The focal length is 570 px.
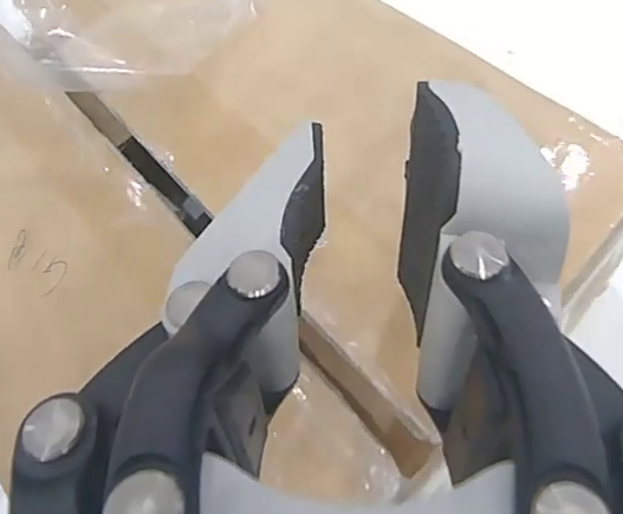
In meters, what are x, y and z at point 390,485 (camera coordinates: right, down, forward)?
(0.021, 0.064, 0.174)

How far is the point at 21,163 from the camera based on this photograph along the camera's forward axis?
0.278 meters

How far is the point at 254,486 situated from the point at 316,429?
12.5cm

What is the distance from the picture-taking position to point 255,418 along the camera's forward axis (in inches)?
3.46

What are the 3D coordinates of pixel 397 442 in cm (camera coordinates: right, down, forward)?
(2.4, 5.4, 17.7)

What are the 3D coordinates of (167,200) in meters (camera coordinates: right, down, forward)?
(-0.062, -0.023, 0.242)

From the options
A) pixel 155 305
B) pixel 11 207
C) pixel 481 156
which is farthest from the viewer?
pixel 11 207

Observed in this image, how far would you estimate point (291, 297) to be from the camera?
0.088m

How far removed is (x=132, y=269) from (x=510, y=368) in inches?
7.44

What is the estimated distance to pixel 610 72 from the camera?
0.357m

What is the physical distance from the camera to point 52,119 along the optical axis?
0.280 m

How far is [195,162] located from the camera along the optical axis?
241 millimetres

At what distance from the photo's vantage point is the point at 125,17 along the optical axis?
0.937 feet

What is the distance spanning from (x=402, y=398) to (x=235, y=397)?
4.17 inches

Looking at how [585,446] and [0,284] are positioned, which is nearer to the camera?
[585,446]

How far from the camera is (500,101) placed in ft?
0.668

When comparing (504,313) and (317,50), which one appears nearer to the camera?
(504,313)

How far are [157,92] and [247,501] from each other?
22.8cm

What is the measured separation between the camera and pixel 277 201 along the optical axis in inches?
4.16

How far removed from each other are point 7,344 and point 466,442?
22.0 centimetres

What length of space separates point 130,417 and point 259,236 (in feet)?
0.117

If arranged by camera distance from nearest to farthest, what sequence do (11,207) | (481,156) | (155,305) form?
(481,156)
(155,305)
(11,207)
